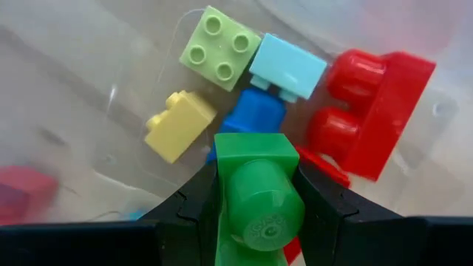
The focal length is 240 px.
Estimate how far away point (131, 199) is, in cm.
17.1
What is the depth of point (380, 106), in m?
0.118
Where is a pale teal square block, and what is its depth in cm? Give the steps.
Location: (286, 66)
Edges: (255, 56), (315, 85)
Apparent size = √((315 - 255)² + (85 - 56)²) = 67 px
Physical size ≈ 3.2 cm
Depth = focal length × physical size / apparent size = 240 × 3.2 / 67 = 11.5 cm
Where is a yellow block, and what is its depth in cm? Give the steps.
Location: (176, 125)
Edges: (163, 111), (195, 139)
Apparent size = √((195 - 163)² + (139 - 111)²) = 43 px
Physical size ≈ 2.2 cm
Depth = focal length × physical size / apparent size = 240 × 2.2 / 43 = 12.3 cm
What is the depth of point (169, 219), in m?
0.058
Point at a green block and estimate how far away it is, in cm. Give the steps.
Location: (222, 44)
Edges: (193, 32), (246, 64)
Apparent size = √((246 - 193)² + (64 - 32)²) = 62 px
Physical size ≈ 3.1 cm
Depth = focal length × physical size / apparent size = 240 × 3.1 / 62 = 12.0 cm
